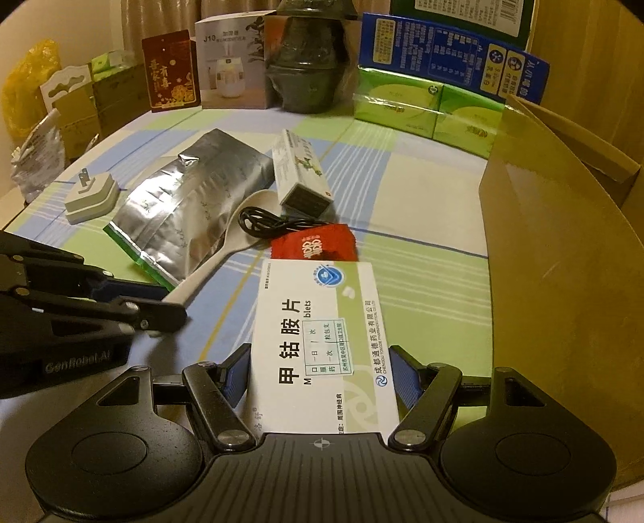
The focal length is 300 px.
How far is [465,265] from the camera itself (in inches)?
8.94

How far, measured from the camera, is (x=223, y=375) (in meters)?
0.098

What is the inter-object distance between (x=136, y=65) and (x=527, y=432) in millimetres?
1469

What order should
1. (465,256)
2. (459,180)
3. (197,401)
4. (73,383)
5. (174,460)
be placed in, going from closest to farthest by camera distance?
1. (174,460)
2. (197,401)
3. (73,383)
4. (465,256)
5. (459,180)

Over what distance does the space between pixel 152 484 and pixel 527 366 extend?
0.508 feet

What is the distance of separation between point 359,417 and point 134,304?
0.386 ft

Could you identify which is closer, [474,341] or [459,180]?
[474,341]

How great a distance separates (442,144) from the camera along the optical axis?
39.1cm

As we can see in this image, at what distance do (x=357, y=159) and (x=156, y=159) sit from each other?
26.0 cm

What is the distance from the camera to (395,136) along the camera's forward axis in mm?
393

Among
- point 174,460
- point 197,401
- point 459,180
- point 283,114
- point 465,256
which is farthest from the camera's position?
point 283,114

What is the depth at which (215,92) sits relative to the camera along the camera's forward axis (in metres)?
0.435

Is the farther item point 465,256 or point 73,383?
point 465,256

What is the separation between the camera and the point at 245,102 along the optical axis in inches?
17.47

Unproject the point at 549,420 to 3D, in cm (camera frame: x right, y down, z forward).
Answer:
(5.6, 3.5, 5.2)

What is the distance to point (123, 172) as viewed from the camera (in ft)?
1.031

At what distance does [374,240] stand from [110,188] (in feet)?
0.948

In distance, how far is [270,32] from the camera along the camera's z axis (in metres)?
0.354

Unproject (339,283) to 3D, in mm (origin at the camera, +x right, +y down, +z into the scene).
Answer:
(10, 2, 155)

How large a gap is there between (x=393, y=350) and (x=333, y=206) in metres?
0.171

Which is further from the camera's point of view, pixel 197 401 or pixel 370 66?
pixel 370 66

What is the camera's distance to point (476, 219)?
271 millimetres

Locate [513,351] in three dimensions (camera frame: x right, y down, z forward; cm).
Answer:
(10.8, 4.1, 14.1)
